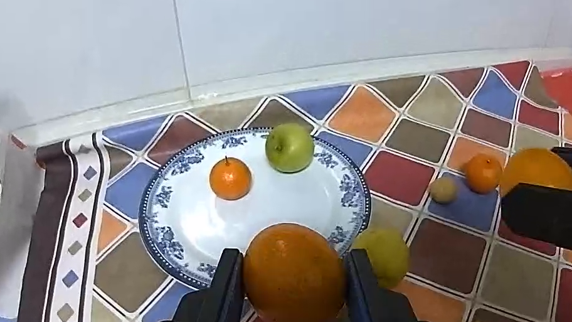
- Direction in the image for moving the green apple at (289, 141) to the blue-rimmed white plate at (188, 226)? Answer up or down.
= down
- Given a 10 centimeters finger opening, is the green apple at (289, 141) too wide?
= Nope
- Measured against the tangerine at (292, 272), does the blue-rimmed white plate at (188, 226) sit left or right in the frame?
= left
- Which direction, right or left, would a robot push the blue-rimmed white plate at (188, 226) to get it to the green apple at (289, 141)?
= right
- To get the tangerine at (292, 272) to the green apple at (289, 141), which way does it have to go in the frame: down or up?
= up
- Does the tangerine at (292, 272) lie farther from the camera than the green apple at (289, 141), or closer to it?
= closer
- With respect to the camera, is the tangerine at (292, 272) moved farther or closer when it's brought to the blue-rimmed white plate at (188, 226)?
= farther
